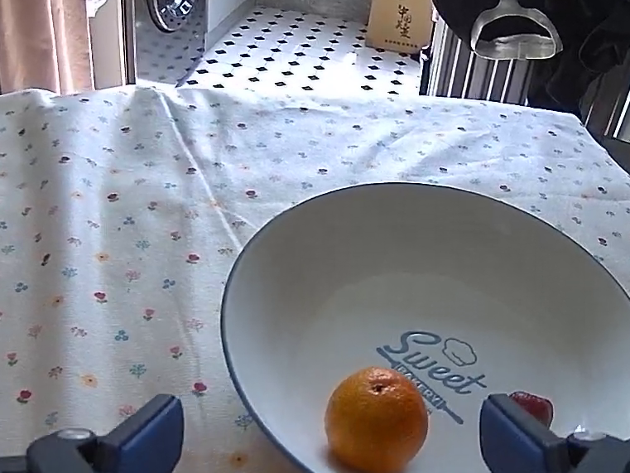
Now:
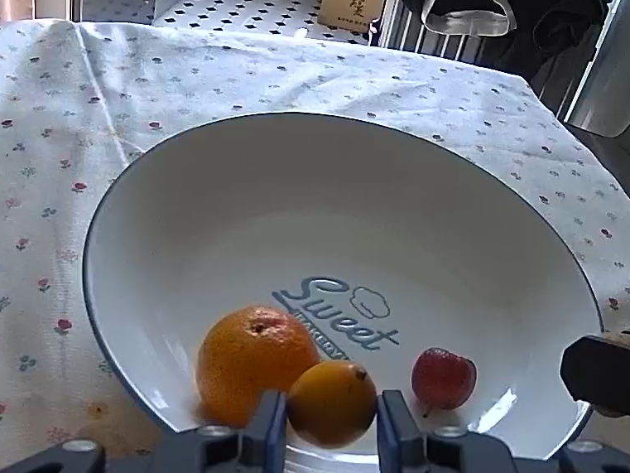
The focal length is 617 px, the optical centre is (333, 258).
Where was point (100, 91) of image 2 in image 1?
[195, 161]
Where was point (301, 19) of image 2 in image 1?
[349, 43]
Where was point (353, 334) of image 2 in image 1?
[447, 381]
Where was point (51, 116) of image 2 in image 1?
[154, 188]
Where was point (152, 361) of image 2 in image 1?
[288, 418]
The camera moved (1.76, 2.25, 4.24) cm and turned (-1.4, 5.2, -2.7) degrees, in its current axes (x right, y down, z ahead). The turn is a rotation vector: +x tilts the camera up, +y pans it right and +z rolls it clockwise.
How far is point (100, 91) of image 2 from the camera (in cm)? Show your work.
Same point in image 1: (195, 161)
Lens distortion: too large to triangulate
Depth by eye ≈ 35.2 cm
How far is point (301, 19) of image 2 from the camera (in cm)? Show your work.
Same point in image 1: (349, 43)
Lens distortion: too large to triangulate
Depth by eye ≈ 239.0 cm
